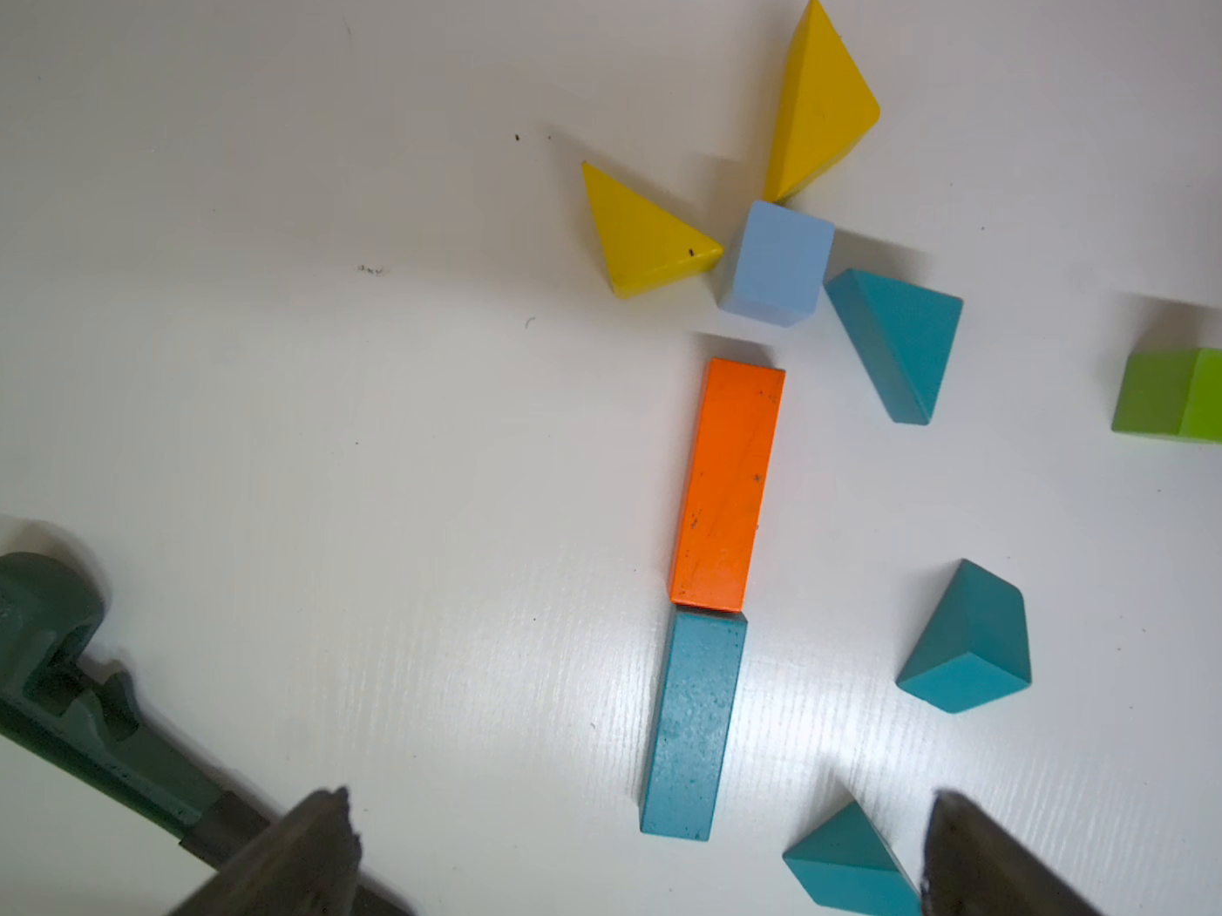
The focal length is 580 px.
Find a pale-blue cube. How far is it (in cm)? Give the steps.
Location: (778, 261)
Edges: (727, 251), (822, 280)
Size in the image = sqrt((822 - 727)^2 + (280 - 251)^2) = 99 px
Real size ≈ 3.4 cm
Depth = focal length * real size / size in the image = 580 * 3.4 / 99 = 19.9 cm
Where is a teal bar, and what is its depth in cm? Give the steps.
Location: (696, 723)
Edges: (673, 837), (711, 611)
Size in the image = sqrt((711 - 673)^2 + (837 - 611)^2) = 229 px
Real size ≈ 9.1 cm
Depth = focal length * real size / size in the image = 580 * 9.1 / 229 = 23.0 cm
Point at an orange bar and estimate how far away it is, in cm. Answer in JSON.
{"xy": [727, 483], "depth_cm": 22.2}
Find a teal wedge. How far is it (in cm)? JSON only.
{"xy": [900, 343], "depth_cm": 20.2}
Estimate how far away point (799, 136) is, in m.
0.192
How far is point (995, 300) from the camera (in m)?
0.229
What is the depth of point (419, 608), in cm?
24.0
